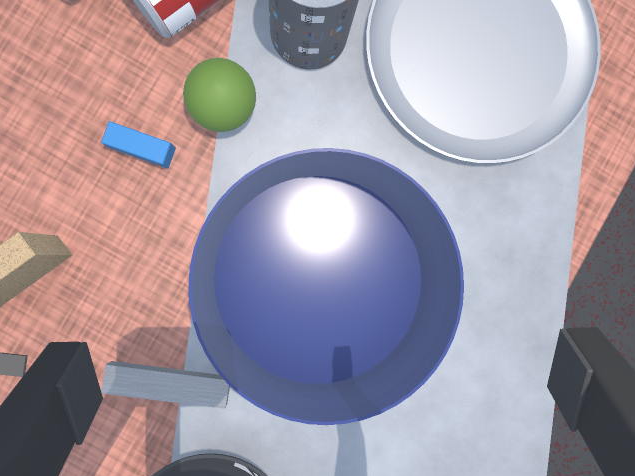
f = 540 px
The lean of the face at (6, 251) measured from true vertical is 90 deg.
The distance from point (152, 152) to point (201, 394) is 19.7 centimetres.
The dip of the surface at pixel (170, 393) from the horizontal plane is 0 deg.
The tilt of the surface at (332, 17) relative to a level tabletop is 90 deg.
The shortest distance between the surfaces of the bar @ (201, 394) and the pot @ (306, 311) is 1.9 centimetres.
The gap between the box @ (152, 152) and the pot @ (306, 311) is 6.6 centimetres.
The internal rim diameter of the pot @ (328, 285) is 17.8 centimetres.
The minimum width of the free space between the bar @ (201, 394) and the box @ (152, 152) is 16.3 centimetres.
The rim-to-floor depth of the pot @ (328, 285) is 9.7 centimetres.
